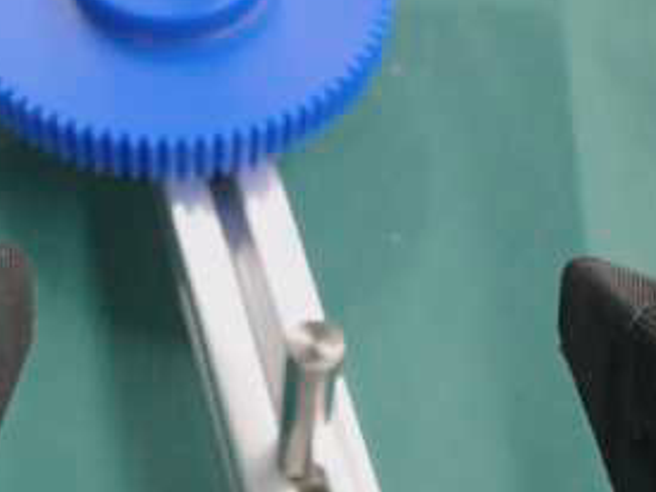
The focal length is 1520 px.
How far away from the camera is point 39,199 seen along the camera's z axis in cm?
35.2

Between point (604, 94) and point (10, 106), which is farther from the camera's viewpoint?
point (604, 94)

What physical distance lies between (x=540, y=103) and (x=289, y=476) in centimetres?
13.8

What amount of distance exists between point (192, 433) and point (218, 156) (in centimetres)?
6.2

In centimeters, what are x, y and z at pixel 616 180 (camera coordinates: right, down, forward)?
(7.0, -1.6, 37.2)

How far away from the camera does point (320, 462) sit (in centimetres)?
28.7

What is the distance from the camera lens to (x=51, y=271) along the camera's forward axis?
34.2cm

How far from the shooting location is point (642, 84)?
1.276 feet

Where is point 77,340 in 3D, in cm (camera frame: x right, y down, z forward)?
(-5.5, 2.1, 33.3)

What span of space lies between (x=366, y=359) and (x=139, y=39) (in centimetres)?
8.7

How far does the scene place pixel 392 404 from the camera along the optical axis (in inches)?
13.09

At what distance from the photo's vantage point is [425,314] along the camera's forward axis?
0.346 metres

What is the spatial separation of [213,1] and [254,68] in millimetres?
16

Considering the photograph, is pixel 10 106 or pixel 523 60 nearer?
pixel 10 106

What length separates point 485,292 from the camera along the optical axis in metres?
0.351

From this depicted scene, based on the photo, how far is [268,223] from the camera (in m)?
0.318

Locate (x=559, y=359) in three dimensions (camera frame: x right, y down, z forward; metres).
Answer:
(0.052, 0.025, 0.342)

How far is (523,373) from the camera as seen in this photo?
1.115ft

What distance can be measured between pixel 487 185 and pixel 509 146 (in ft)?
0.043

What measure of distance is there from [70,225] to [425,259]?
8.3 centimetres
